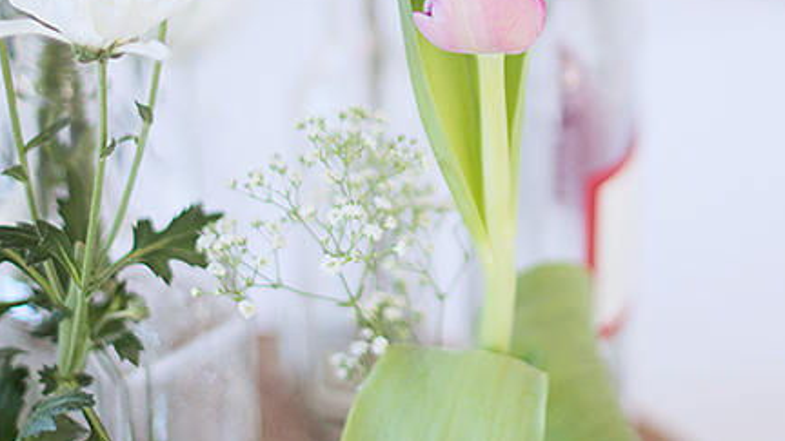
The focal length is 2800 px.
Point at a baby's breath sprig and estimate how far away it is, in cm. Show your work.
Position in the image: (344, 231)
Edge pixels: (300, 122), (391, 343)
Span in pixels = √((391 - 300)² + (343 - 122)²) = 239 px
Real span ≈ 6.8 cm
Distance = focal length × real span / span in pixels = 2800 × 6.8 / 239 = 79.7 cm
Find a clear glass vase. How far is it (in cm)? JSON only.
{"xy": [578, 102], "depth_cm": 93.9}
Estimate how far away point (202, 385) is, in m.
0.85
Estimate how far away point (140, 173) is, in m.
0.86
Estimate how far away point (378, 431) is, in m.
0.78
